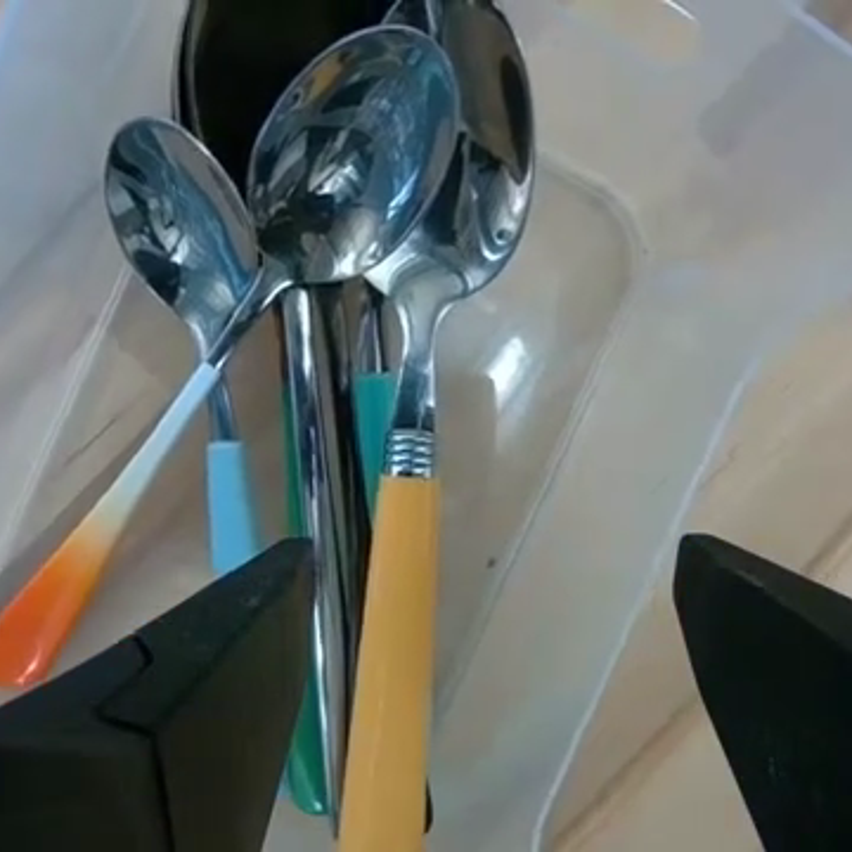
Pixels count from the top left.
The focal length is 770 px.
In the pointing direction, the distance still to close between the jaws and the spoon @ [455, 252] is 0.058 m.
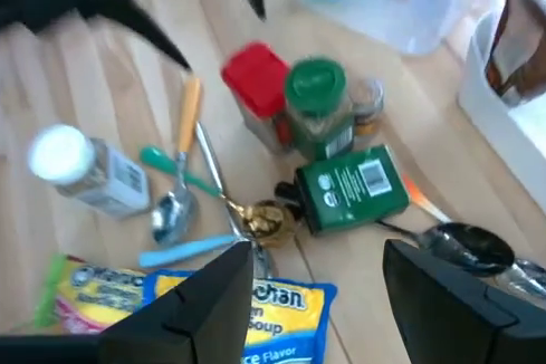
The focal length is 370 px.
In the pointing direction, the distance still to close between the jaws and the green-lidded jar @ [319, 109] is 0.158 m.
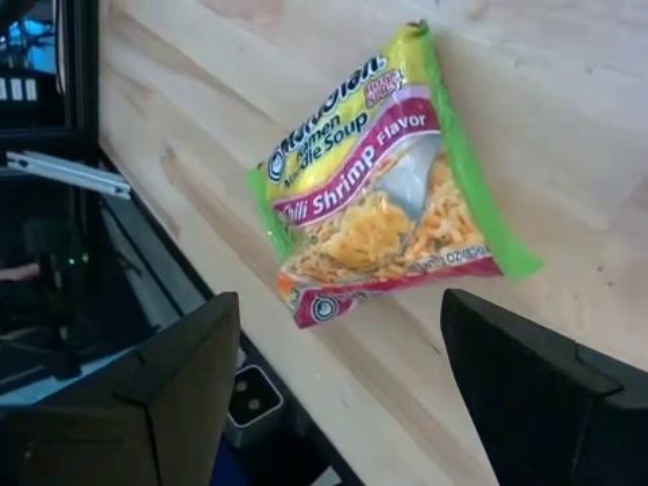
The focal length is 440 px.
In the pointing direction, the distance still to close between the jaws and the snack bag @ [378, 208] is 0.077 m.
